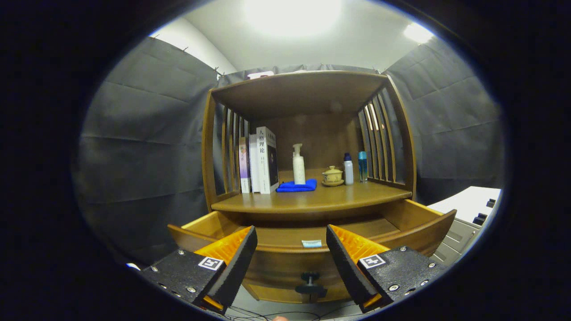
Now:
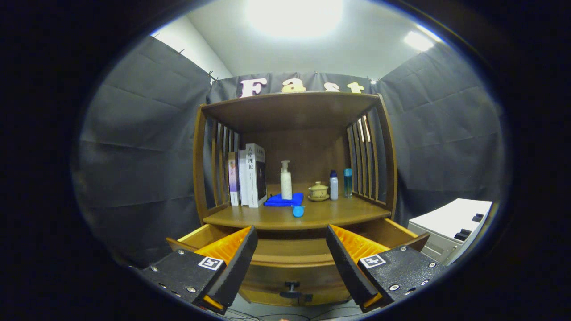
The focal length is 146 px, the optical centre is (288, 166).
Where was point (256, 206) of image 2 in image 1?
[268, 192]
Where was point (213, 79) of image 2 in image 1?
[219, 74]
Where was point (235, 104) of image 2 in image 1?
[244, 86]
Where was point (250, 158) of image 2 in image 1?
[261, 142]
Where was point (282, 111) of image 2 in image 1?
[292, 93]
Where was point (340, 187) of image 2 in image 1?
[355, 171]
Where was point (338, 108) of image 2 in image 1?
[348, 90]
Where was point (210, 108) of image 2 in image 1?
[219, 91]
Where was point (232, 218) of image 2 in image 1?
[243, 204]
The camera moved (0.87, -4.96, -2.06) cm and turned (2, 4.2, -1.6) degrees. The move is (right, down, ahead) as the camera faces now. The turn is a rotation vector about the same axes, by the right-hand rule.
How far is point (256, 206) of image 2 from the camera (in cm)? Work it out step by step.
In image 1: (268, 192)
Lens distortion: too large to triangulate
Depth ≈ 51.2 cm
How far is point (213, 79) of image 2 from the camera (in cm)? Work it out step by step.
In image 1: (219, 74)
Lens distortion: too large to triangulate
Depth ≈ 113.5 cm
